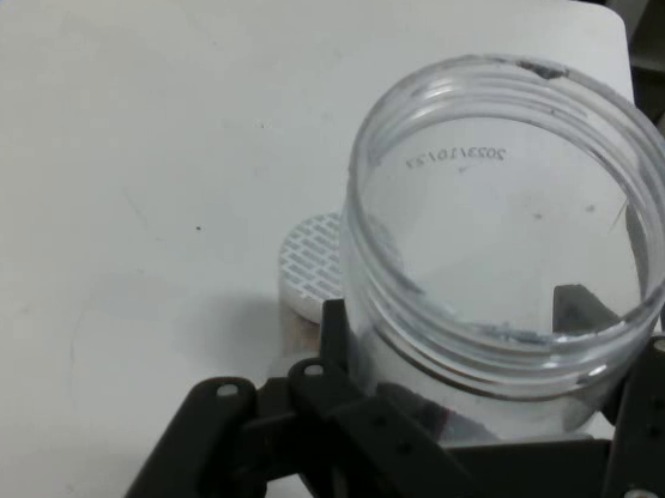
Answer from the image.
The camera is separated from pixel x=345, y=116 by 24 inches.
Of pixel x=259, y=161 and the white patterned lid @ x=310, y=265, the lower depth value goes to the white patterned lid @ x=310, y=265.
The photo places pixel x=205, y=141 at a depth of 23 inches.
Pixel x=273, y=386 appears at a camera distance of 6 inches.
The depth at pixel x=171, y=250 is 20 inches.
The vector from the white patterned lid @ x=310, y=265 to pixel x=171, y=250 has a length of 7 inches.
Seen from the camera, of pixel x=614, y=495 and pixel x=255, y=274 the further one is pixel x=255, y=274.
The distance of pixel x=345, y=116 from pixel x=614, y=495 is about 21 inches.
